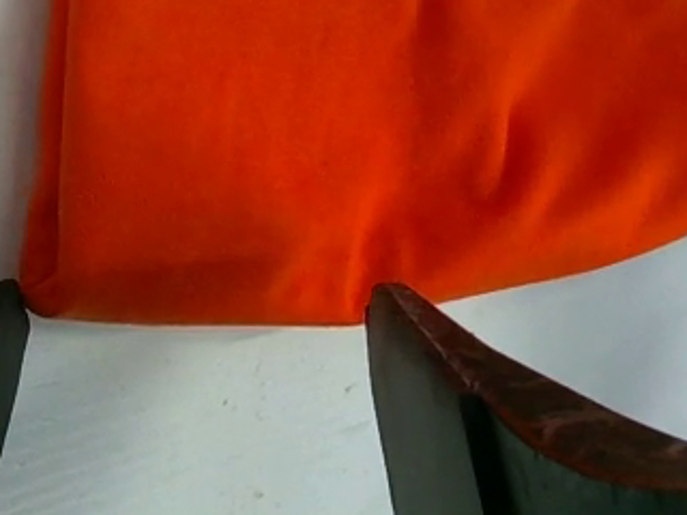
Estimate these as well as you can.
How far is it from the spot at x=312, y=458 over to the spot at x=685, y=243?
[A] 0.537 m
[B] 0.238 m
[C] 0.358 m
B
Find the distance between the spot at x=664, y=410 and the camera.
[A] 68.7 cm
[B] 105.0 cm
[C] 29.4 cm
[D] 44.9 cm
D
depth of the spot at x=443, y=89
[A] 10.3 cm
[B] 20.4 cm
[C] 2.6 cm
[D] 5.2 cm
B
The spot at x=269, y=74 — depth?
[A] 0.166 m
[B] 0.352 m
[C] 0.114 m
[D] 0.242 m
A
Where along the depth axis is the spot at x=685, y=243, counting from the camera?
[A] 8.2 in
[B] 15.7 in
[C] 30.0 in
B
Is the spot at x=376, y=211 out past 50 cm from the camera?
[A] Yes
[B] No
B
